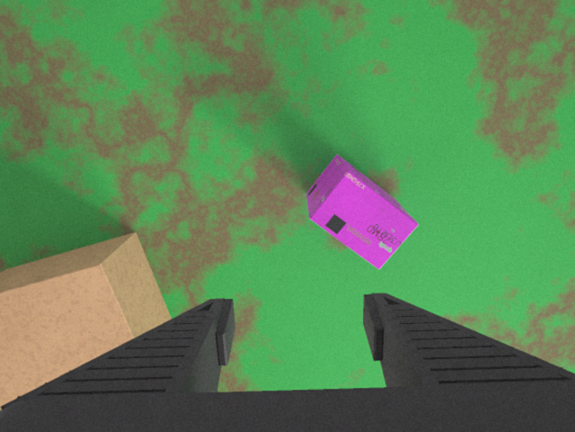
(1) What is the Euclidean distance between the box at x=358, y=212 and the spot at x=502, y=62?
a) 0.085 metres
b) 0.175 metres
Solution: b
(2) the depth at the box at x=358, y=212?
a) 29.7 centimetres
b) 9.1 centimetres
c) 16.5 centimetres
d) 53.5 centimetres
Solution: a
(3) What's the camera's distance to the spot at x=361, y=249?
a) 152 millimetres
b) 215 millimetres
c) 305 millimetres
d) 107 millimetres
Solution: c
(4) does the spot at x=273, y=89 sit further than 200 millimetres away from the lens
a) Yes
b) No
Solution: a
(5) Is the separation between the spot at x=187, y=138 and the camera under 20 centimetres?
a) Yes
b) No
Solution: b
